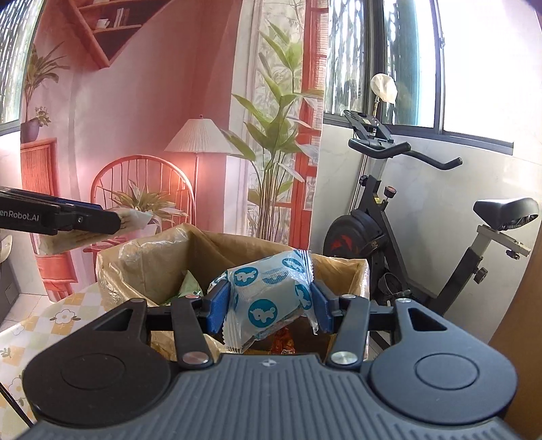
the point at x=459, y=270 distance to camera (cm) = 64
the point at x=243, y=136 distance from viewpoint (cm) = 87
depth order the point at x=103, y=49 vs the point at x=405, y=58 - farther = point at x=405, y=58
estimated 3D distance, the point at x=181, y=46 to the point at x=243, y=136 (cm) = 41
